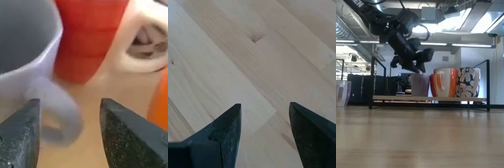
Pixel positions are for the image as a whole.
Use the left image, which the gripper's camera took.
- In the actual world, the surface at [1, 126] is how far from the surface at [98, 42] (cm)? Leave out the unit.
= 11.3
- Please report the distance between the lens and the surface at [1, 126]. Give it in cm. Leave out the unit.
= 7.7
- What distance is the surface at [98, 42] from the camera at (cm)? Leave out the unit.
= 17.6
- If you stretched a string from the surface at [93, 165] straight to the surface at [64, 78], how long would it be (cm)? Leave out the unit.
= 7.4
